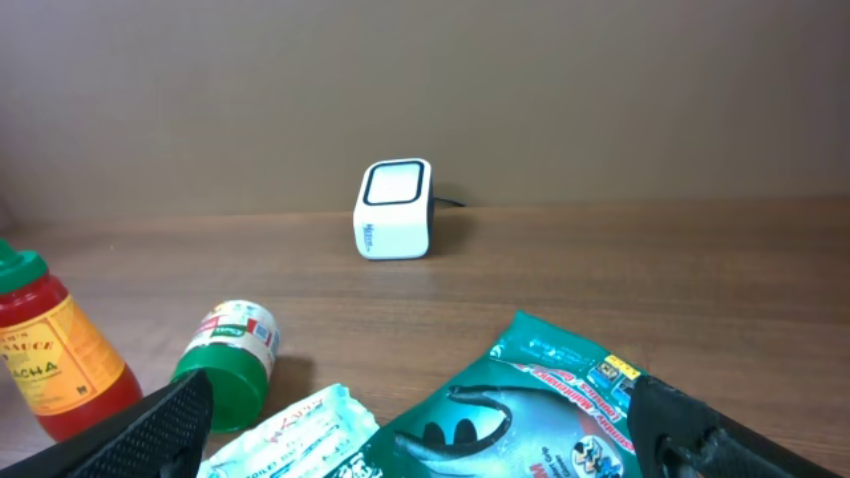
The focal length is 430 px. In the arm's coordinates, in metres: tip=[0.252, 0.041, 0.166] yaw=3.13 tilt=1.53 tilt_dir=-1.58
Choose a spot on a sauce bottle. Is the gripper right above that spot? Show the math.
Sauce bottle: pixel (72, 373)
Spot straight below the gripper: below the picture
Offset right in the picture ~ -0.251 m
Offset up in the picture ~ 0.143 m
Picture right, in the arm's axes = (cos(yaw), sin(yaw)) = (cos(3.13), sin(3.13)) = (-1.000, 0.012)
Picture up, in the arm's axes = (-sin(yaw), cos(yaw)) = (-0.012, -1.000)
Move = offset right * picture right + offset up * picture up = -0.251 * (-1.000, 0.012) + 0.143 * (-0.012, -1.000) = (0.249, -0.146) m
Goal = tip + move = (0.252, 0.041) + (0.249, -0.146) = (0.501, -0.105) m
Length of the move = sqrt(0.249**2 + (-0.146)**2) = 0.289 m
Lined up (within 0.02 m)? 0.289 >= 0.02, so no
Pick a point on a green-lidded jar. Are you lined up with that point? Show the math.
Green-lidded jar: pixel (231, 349)
Spot straight below the gripper: below the picture
Offset right in the picture ~ -0.155 m
Offset up in the picture ~ 0.171 m
Picture right, in the arm's axes = (cos(yaw), sin(yaw)) = (cos(3.13), sin(3.13)) = (-1.000, 0.012)
Picture up, in the arm's axes = (-sin(yaw), cos(yaw)) = (-0.012, -1.000)
Move = offset right * picture right + offset up * picture up = -0.155 * (-1.000, 0.012) + 0.171 * (-0.012, -1.000) = (0.153, -0.173) m
Goal = tip + move = (0.252, 0.041) + (0.153, -0.173) = (0.405, -0.132) m
Length of the move = sqrt(0.153**2 + (-0.173)**2) = 0.231 m
Lined up (within 0.02 m)? 0.231 >= 0.02, so no
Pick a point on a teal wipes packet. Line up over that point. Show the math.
Teal wipes packet: pixel (523, 418)
Spot straight below the gripper: below the picture
Offset right in the picture ~ 0.045 m
Offset up in the picture ~ 0.117 m
Picture right, in the arm's axes = (cos(yaw), sin(yaw)) = (cos(3.13), sin(3.13)) = (-1.000, 0.012)
Picture up, in the arm's axes = (-sin(yaw), cos(yaw)) = (-0.012, -1.000)
Move = offset right * picture right + offset up * picture up = 0.045 * (-1.000, 0.012) + 0.117 * (-0.012, -1.000) = (-0.046, -0.116) m
Goal = tip + move = (0.252, 0.041) + (-0.046, -0.116) = (0.206, -0.075) m
Length of the move = sqrt((-0.046)**2 + (-0.116)**2) = 0.125 m
Lined up already (within 0.02 m)? 0.125 >= 0.02, so no
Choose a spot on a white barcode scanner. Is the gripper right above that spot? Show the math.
White barcode scanner: pixel (393, 210)
Spot straight below the gripper: below the picture
Offset right in the picture ~ -0.051 m
Offset up in the picture ~ 0.392 m
Picture right, in the arm's axes = (cos(yaw), sin(yaw)) = (cos(3.13), sin(3.13)) = (-1.000, 0.012)
Picture up, in the arm's axes = (-sin(yaw), cos(yaw)) = (-0.012, -1.000)
Move = offset right * picture right + offset up * picture up = -0.051 * (-1.000, 0.012) + 0.392 * (-0.012, -1.000) = (0.046, -0.393) m
Goal = tip + move = (0.252, 0.041) + (0.046, -0.393) = (0.298, -0.352) m
Length of the move = sqrt(0.046**2 + (-0.393)**2) = 0.396 m
Lined up (within 0.02 m)? 0.396 >= 0.02, so no
